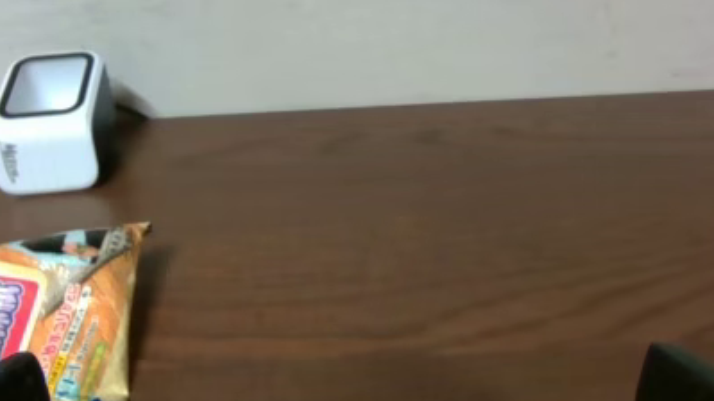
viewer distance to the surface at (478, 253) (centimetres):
38.2
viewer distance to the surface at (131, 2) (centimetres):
53.0
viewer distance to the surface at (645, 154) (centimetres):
48.6
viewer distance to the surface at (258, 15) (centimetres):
54.0
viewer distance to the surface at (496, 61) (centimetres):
56.9
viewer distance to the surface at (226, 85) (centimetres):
57.4
